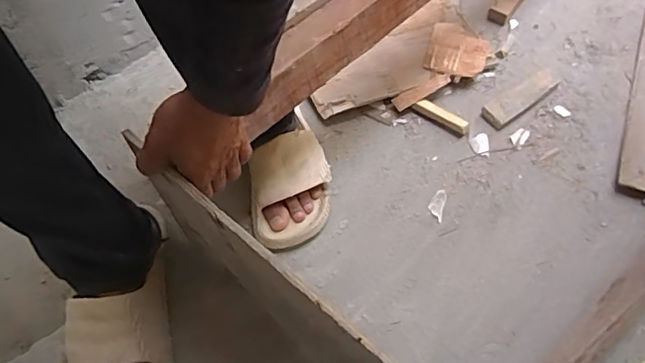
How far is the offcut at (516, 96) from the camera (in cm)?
87.1
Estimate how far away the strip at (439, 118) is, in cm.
84.9
